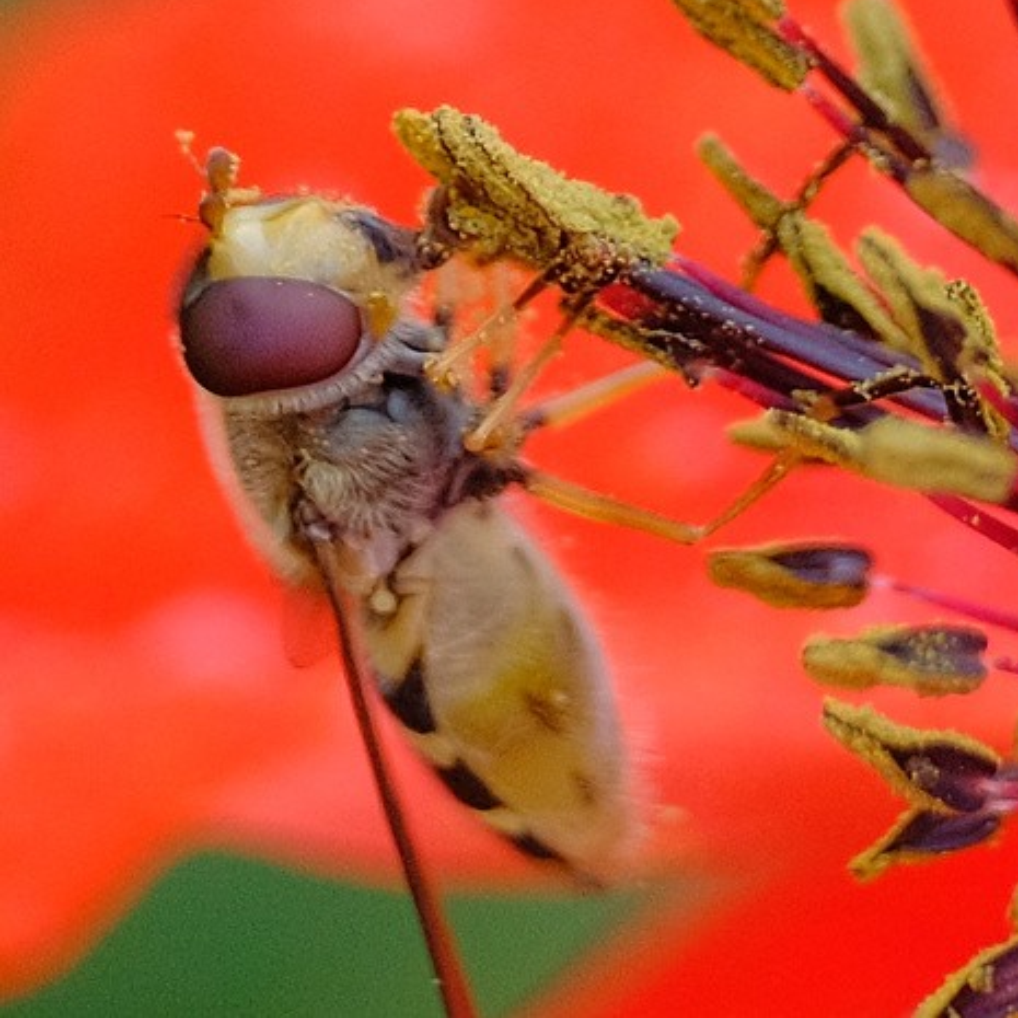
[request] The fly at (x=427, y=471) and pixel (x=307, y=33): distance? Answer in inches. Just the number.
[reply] 0.8
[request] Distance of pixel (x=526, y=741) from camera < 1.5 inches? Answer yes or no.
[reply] no
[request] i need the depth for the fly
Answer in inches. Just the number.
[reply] 2.4
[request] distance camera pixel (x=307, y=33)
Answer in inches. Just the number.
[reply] 3.1
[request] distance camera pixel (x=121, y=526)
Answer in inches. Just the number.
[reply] 2.9
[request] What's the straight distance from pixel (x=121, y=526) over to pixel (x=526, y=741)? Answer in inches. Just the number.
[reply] 0.6
